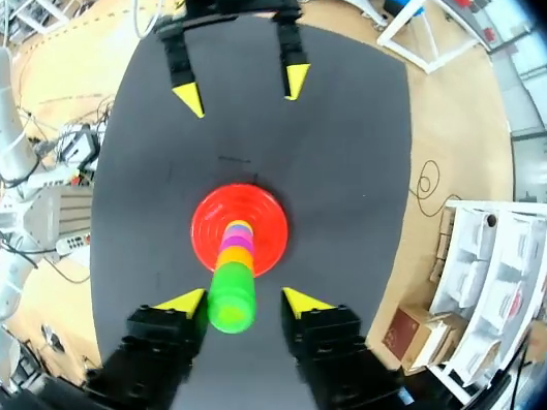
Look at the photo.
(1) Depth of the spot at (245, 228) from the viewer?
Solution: approx. 338 mm
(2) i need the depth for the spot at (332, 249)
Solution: approx. 409 mm
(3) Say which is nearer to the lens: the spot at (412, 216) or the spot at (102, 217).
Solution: the spot at (102, 217)
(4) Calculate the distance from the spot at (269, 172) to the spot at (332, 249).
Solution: approx. 189 mm
